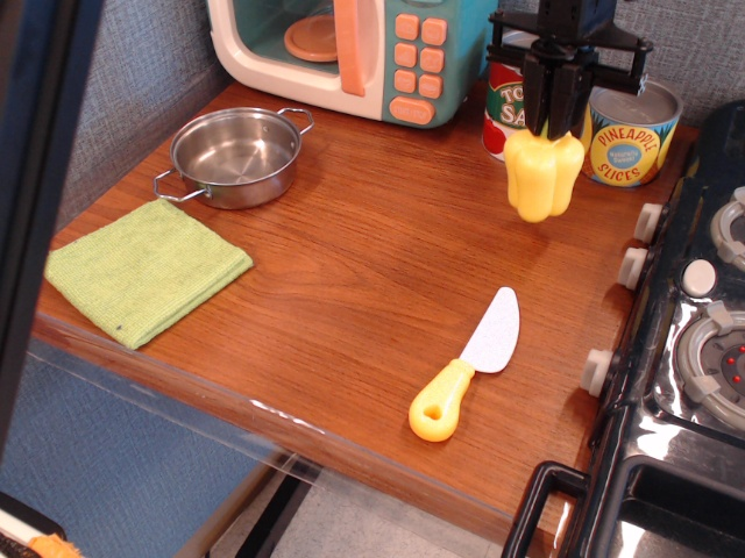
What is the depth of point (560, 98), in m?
0.428
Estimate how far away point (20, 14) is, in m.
0.139
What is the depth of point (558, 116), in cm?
43.7
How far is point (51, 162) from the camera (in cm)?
15.8
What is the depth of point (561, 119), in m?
0.436
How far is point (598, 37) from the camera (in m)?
0.406
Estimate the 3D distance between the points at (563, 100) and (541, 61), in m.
0.027
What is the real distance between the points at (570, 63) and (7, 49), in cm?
34.4
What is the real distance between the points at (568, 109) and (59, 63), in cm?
34.0
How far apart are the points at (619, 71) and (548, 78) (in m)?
0.044
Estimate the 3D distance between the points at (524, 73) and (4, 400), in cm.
35.6
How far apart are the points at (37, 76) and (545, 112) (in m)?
0.363
